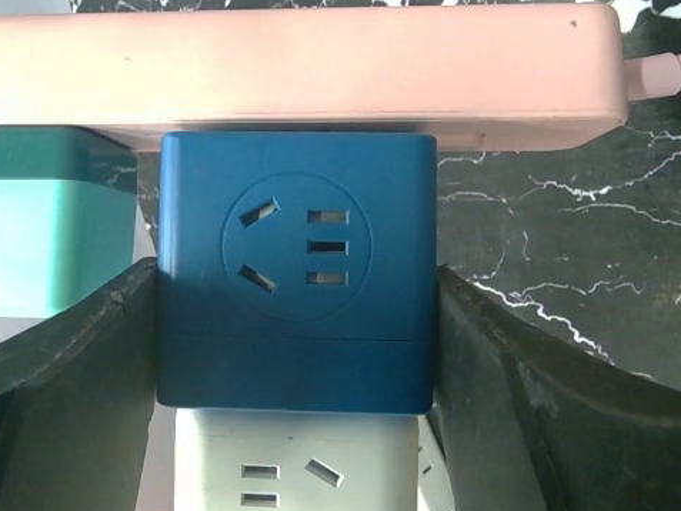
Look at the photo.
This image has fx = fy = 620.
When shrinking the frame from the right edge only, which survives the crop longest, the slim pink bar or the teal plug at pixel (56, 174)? the teal plug
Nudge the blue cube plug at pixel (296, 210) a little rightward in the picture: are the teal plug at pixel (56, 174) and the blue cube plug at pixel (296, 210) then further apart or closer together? further apart
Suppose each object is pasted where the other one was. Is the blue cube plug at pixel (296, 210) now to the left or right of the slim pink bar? right
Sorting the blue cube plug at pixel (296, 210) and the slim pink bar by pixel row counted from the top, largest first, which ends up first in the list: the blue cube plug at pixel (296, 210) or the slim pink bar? the blue cube plug
